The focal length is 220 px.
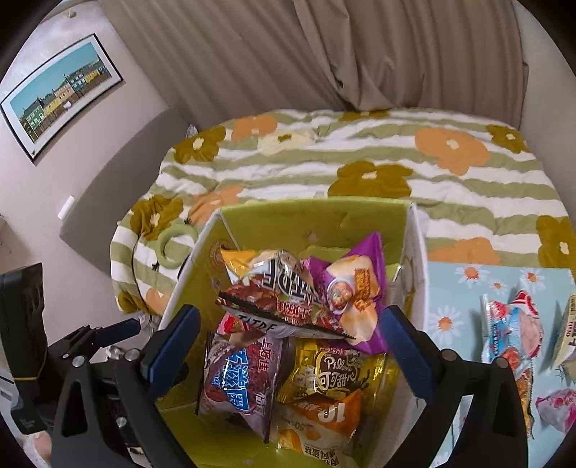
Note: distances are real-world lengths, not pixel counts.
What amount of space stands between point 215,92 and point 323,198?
1.309m

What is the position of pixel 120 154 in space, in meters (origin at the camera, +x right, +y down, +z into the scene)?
(-0.938, -0.508, 0.883)

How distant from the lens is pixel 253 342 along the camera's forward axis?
19.5 centimetres

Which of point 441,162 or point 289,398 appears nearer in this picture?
point 289,398

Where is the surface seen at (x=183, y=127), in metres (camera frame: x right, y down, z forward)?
(-0.709, -0.793, 1.204)

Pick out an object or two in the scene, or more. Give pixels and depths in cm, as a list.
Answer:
- gold bag (334, 370): 18.9 cm
- blue daisy cloth (449, 288): 24.6 cm
- orange bag (320, 421): 14.6 cm
- purple bag (360, 280): 21.4 cm

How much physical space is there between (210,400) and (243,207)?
233mm

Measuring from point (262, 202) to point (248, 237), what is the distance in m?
0.065

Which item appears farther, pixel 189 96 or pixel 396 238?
pixel 189 96

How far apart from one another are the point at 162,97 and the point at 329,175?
1.310 meters

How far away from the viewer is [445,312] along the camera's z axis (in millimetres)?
228

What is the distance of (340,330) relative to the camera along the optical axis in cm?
18.5

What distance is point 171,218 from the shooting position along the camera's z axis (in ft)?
2.757

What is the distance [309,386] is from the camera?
180 mm

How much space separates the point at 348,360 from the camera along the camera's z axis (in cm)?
20.1

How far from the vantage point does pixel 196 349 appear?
256mm

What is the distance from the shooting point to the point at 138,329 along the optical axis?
18.5 centimetres

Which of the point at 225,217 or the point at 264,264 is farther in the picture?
the point at 225,217
